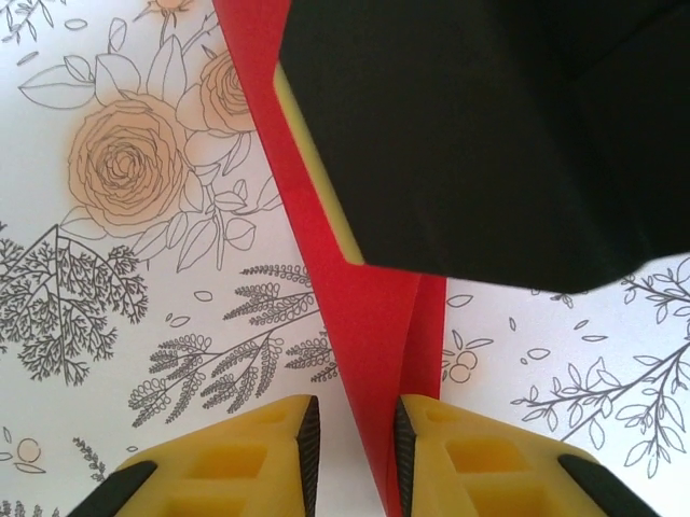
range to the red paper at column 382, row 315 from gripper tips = 0.02 m
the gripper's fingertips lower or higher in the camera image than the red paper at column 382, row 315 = lower
